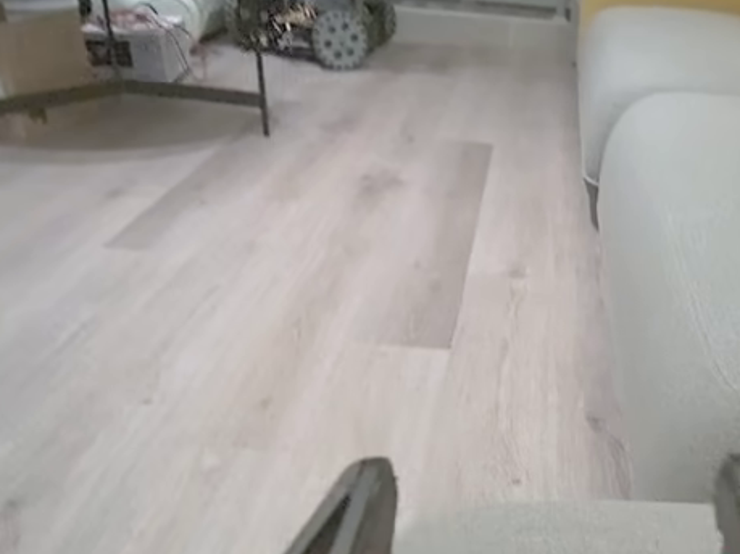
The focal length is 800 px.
Operator: For the point at (571, 57) and the point at (105, 353), whose distance to the camera is larger? Reply in plain English.
Robot: The point at (571, 57), I'd say.
Operator: What depth does the camera see the point at (120, 203) at? Give it in m. Reply in plain English.
Robot: I'd estimate 2.01 m.
Operator: Give the depth of the point at (516, 137) relative to the camera. Give it in m. Reply in plain English.
Robot: Maybe 2.48 m.
Operator: Figure out the depth difference between the point at (345, 295) and the closer point at (252, 416)
Give it in m. Reply in plain English.
Robot: Around 0.33 m, I think.
Operator: What's the camera depth reading for the point at (33, 268)? Give it in m. Reply in plain English.
Robot: Approximately 1.71 m.
